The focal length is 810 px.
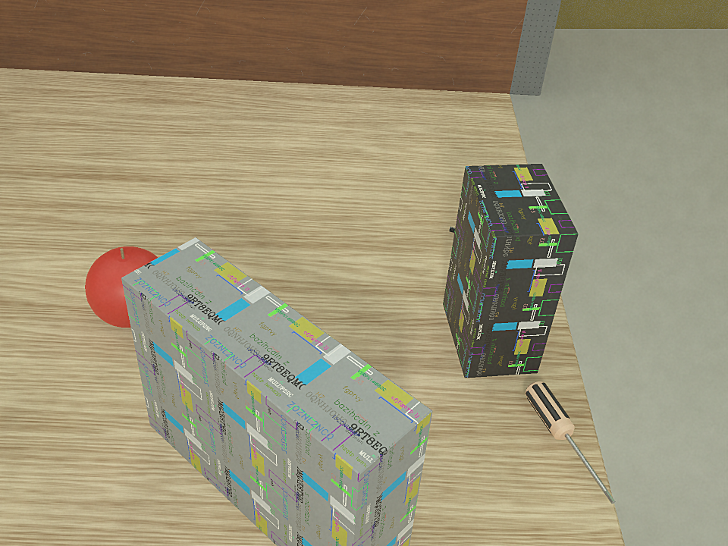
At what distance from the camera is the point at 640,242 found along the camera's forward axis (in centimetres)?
218.0

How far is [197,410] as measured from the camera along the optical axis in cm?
56.0

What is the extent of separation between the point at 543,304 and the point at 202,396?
28.2cm

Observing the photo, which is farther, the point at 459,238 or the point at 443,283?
the point at 443,283

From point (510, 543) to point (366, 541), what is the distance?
0.460 feet

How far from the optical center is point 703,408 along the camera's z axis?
1759 millimetres

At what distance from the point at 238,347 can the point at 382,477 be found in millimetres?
118

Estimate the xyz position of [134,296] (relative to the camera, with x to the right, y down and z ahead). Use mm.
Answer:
(-153, 15, 542)

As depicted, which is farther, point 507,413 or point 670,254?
point 670,254

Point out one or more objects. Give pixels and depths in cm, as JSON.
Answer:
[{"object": "box", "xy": [274, 406], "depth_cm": 47.1}]

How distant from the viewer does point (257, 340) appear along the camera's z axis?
1.662 ft

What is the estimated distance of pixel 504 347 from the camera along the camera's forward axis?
2.243ft

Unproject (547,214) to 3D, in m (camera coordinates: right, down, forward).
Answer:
(0.140, -0.044, 0.622)

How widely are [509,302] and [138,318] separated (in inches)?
11.21

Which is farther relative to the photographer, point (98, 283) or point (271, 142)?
point (271, 142)

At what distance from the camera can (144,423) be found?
0.651 meters

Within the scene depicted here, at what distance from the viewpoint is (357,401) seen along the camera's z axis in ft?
1.556

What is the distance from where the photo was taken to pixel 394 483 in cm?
48.6
